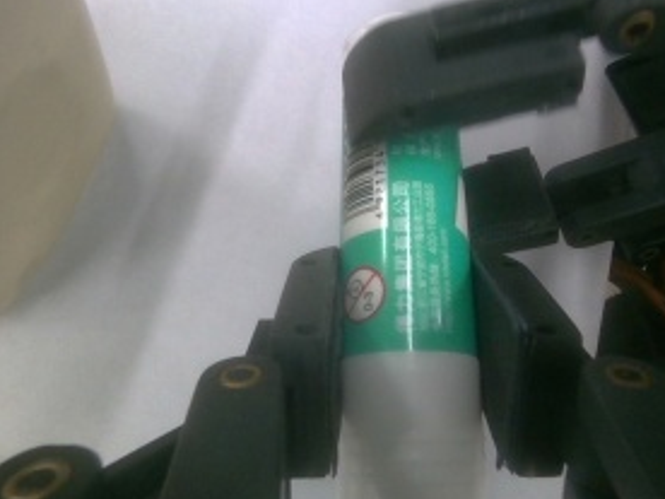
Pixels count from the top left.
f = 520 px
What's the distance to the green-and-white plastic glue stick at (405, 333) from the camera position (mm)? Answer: 78
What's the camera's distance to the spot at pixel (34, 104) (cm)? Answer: 10.7
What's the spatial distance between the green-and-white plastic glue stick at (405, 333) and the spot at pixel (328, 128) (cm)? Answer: 10.8
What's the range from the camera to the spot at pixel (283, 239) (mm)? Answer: 157
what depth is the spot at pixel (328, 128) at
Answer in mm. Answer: 171
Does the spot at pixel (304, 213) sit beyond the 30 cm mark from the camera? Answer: Nope
